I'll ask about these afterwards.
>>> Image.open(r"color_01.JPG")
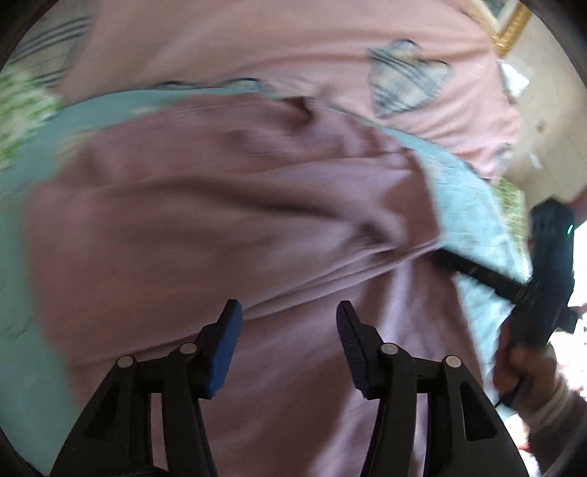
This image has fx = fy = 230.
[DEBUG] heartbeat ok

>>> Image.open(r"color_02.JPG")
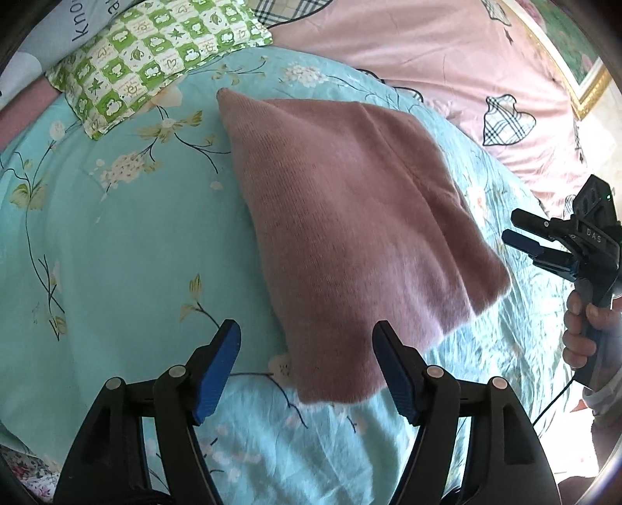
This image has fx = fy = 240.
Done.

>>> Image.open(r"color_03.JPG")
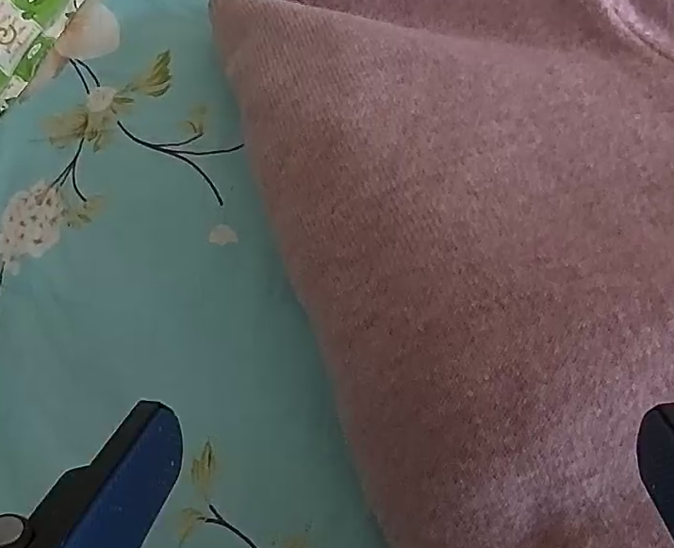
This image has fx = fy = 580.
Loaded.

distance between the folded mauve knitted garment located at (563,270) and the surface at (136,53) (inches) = 11
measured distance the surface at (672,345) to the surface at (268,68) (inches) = 7
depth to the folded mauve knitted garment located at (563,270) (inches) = 6
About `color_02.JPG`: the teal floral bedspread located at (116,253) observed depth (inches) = 6
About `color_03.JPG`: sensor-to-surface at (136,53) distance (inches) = 12
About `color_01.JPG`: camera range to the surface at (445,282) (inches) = 12
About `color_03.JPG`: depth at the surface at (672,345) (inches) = 6
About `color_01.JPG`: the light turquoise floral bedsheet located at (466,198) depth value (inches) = 17
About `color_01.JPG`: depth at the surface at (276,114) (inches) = 11
